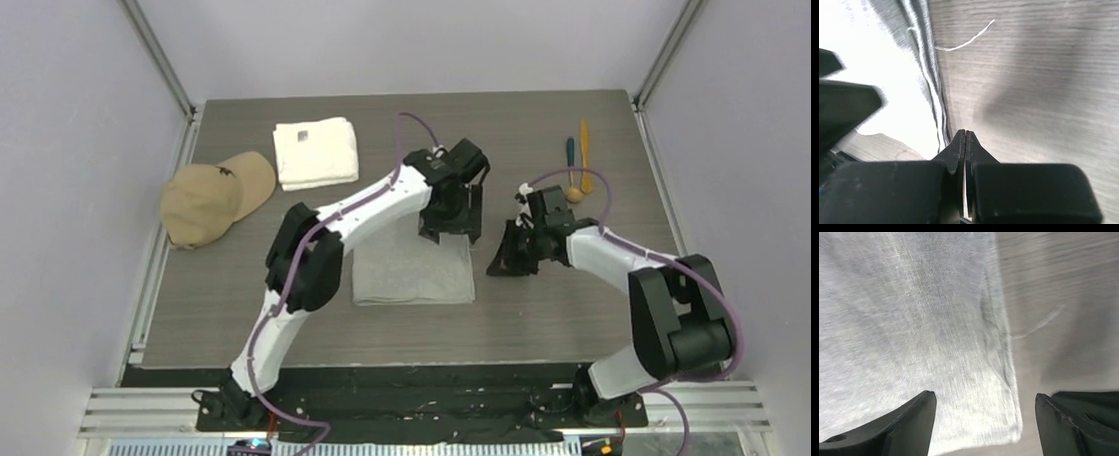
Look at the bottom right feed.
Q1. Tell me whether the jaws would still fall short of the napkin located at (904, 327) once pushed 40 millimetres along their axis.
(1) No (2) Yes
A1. (2) Yes

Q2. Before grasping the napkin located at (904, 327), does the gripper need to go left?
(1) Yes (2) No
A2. (1) Yes

